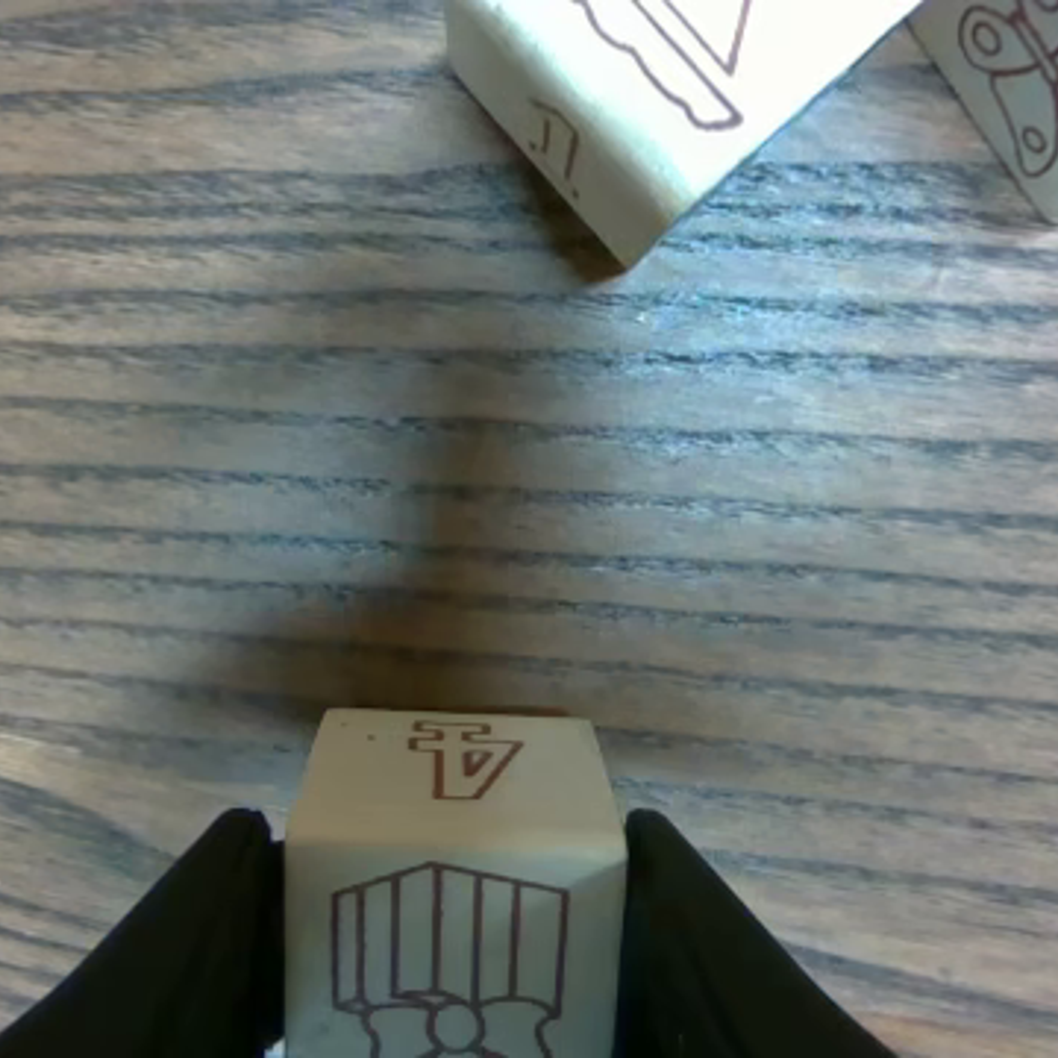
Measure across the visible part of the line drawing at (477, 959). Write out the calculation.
True span ≈ 2.1 cm
Edge pixels: (333, 959), (565, 959)
Span in the image = 565 − 333 = 232 px
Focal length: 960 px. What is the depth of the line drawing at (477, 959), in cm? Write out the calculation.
Depth = focal length × true span / span in the image = 960 × 2.1 / 232 = 8.7 cm
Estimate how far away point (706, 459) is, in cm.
11.1
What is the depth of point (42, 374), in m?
0.117
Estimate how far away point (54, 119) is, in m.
0.114
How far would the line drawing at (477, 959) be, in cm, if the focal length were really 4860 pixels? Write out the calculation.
Depth = focal length × true span / span in the image = 4860 × 2.1 / 232 = 44.0 cm
